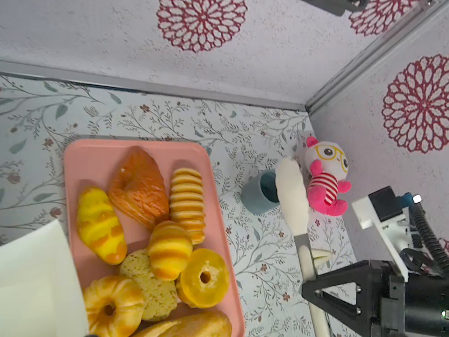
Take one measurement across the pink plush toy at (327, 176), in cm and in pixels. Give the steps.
Actual size: about 17.6 cm
Opposite edges: (325, 142), (331, 215)
Size in the image = sqrt((331 - 325)^2 + (215 - 142)^2) = 73 px
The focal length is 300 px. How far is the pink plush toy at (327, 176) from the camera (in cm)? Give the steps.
Depth = focal length * actual size / size in the image = 300 * 17.6 / 73 = 72.3 cm
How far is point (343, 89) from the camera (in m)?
0.853
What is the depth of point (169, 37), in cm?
57.9
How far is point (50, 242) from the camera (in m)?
0.219
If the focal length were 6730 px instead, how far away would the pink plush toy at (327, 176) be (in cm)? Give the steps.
Depth = focal length * actual size / size in the image = 6730 * 17.6 / 73 = 1622.6 cm
